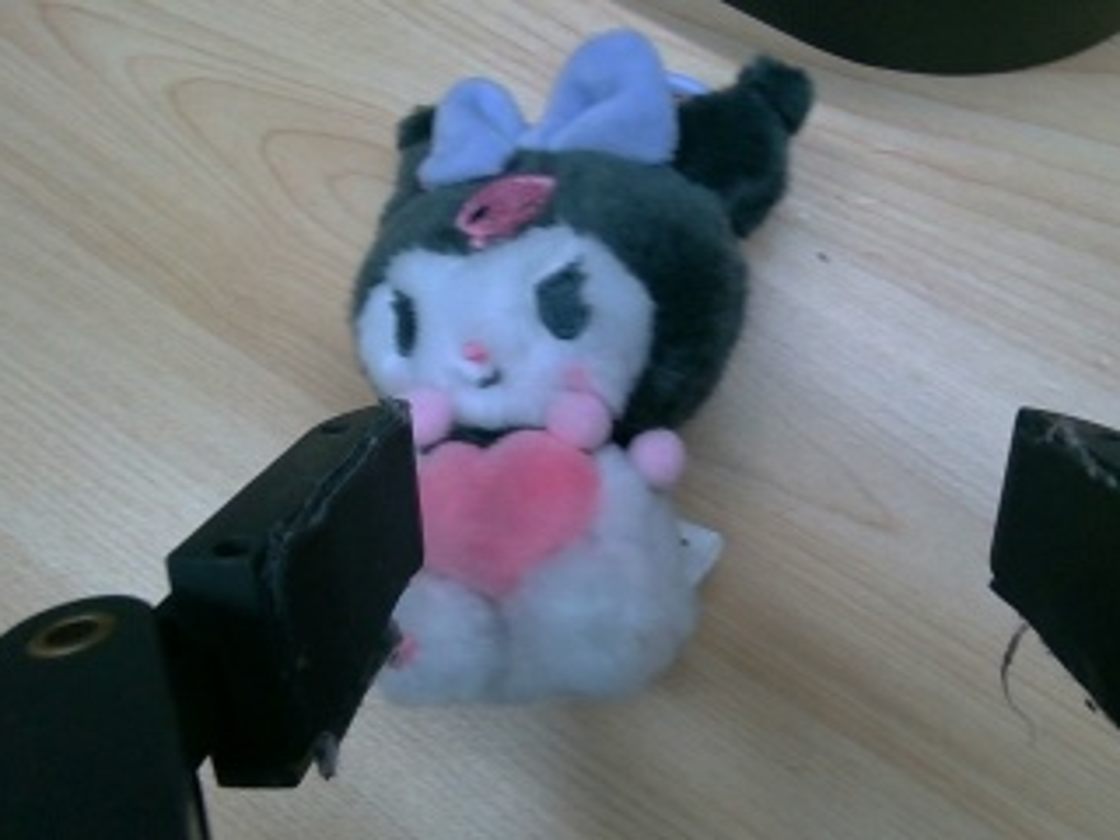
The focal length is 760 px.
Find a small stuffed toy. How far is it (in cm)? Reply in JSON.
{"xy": [554, 281], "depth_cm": 12.0}
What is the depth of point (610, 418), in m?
0.122
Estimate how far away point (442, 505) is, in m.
0.114
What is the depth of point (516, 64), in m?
0.190
